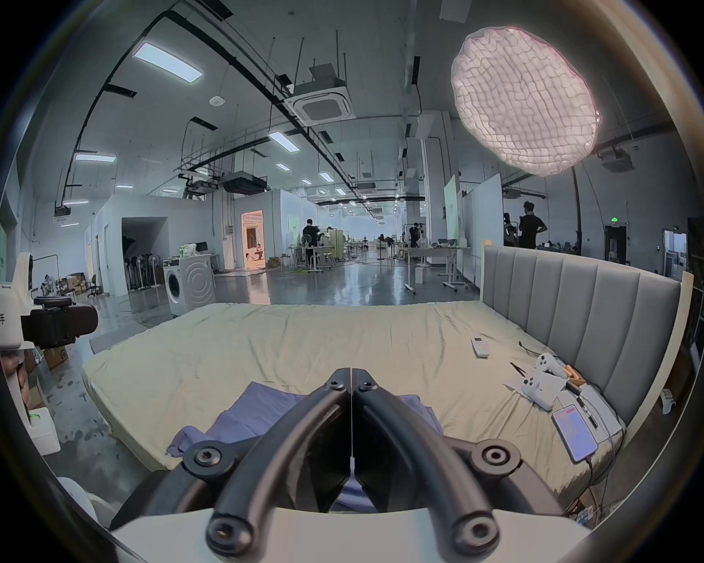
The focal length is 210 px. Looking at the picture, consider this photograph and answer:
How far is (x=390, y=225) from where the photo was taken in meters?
7.316

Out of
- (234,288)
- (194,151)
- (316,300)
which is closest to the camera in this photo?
(316,300)

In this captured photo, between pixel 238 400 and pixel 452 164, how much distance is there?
7.008m

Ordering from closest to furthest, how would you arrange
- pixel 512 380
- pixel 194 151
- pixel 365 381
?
1. pixel 365 381
2. pixel 512 380
3. pixel 194 151

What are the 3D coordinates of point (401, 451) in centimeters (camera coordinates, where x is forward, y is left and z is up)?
(5.1, -1.6, -5.4)

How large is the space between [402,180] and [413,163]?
0.870 metres

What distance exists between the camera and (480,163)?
18.870 feet

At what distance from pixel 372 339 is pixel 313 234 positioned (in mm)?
6318

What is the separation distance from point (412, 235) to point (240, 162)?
7024mm

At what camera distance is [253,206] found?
7.111 m

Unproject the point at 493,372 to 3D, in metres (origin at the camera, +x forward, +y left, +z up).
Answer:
(0.499, -0.430, -0.277)

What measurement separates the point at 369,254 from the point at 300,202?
3.434 meters

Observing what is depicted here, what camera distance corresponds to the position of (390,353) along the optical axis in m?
0.700

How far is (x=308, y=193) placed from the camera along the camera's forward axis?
7.760 m

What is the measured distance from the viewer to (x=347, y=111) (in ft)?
9.470

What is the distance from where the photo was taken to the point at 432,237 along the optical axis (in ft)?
18.564

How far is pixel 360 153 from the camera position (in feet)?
23.872

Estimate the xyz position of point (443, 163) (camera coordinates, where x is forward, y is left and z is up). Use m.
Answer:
(5.249, -2.768, 3.578)

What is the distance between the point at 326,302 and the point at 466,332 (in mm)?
2545

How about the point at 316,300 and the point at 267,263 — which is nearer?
the point at 316,300

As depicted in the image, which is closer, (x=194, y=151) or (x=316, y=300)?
(x=316, y=300)

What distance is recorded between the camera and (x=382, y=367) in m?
0.614
